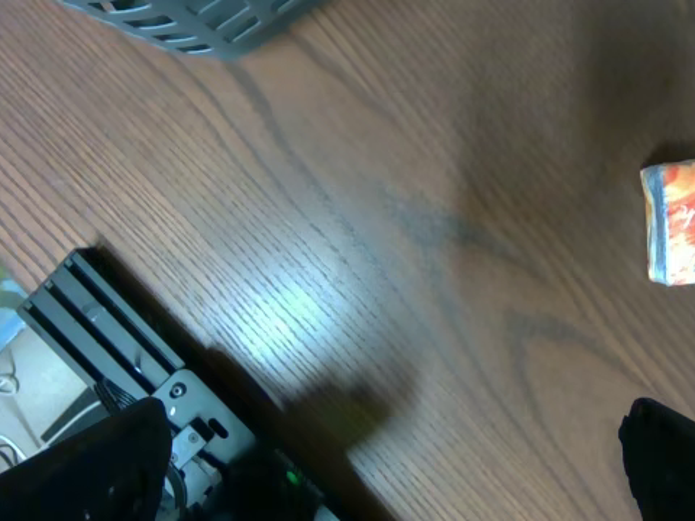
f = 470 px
- How far from the camera would you say pixel column 112, row 397 is (metres)?
= 0.322
- Does the gap between the lens and pixel column 365, row 427 exceed 0.2 metres?
= yes
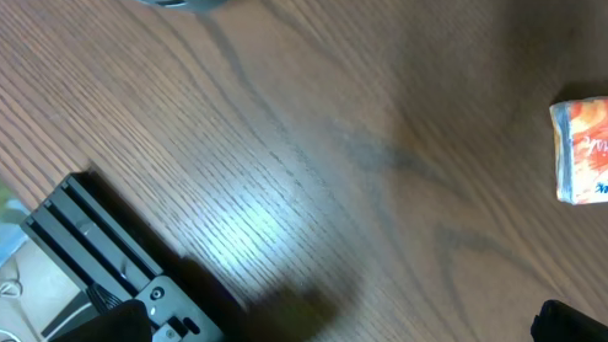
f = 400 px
- How far from the camera would you say pixel column 518, row 55 is (metres)?
= 0.290
- Does the gap between the lens and pixel column 397, row 131 exceed 0.74 metres?
= no
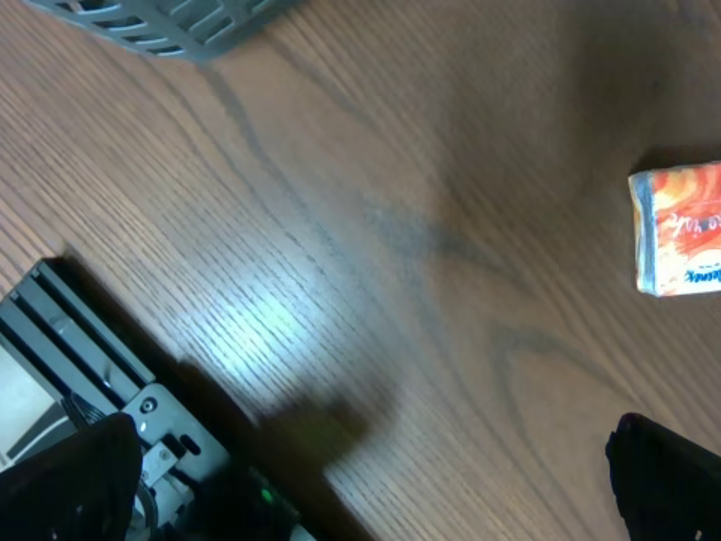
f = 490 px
- How far from the camera would you say pixel column 60, row 38 is (metres)?
= 0.317
- Does the gap between the lens and pixel column 658, row 62 exceed 0.5 metres?
= no
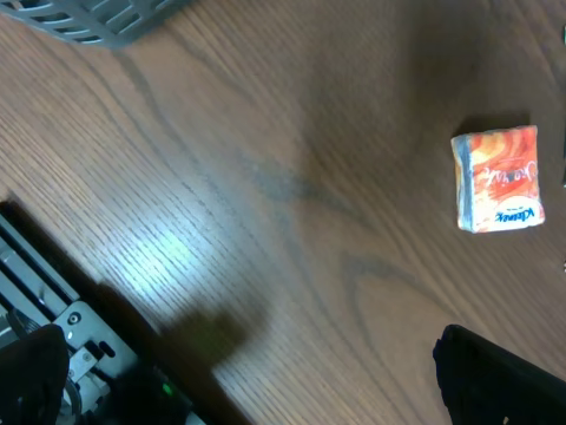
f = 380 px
- How far from the camera would you say pixel column 249, row 385 is (metres)?
= 0.323
- Does the gap between the lens and pixel column 441, row 237 exceed 0.74 metres?
= no
